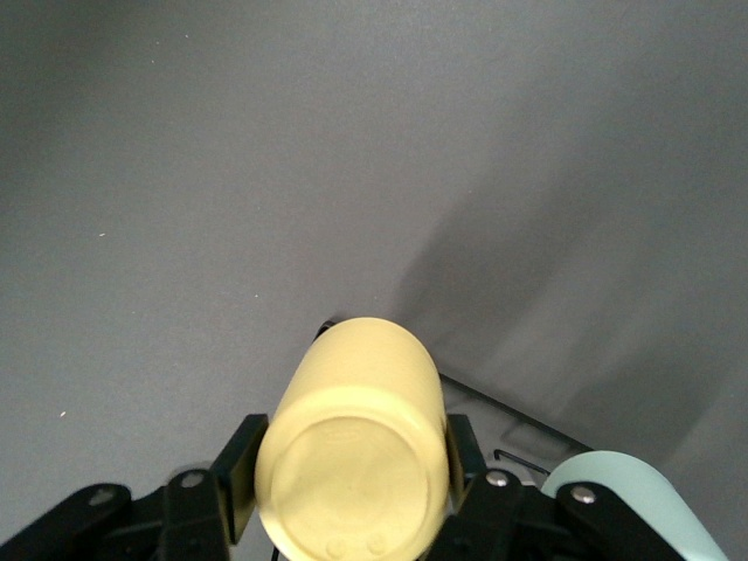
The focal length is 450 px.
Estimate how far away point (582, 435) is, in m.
0.313
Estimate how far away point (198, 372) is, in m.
0.311
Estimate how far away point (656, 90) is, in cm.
28.8
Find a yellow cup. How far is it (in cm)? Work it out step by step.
Pixel: (352, 473)
Edges: (263, 439), (444, 439)
Span in the image = 444 - 263 = 181 px
Actual span ≈ 5.4 cm
Depth = focal length · actual span / span in the image = 450 · 5.4 / 181 = 13.4 cm
